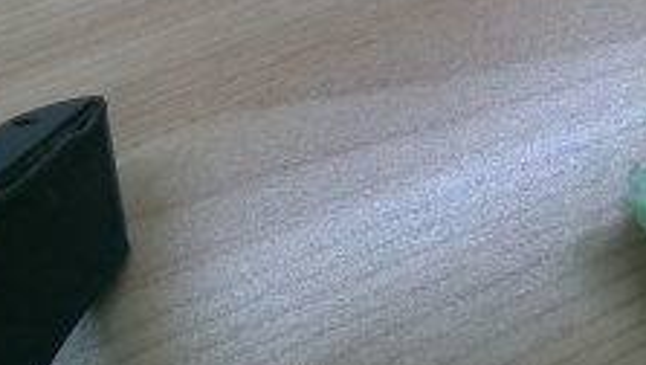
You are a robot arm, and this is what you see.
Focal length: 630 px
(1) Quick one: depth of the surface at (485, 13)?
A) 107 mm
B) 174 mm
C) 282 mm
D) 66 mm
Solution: A)
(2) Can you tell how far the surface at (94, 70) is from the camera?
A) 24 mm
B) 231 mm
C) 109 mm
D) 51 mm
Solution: C)
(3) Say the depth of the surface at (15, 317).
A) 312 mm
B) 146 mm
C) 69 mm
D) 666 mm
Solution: C)
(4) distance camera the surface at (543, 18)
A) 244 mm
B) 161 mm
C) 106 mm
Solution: C)
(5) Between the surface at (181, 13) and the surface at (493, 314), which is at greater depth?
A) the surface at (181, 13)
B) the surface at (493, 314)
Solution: A)
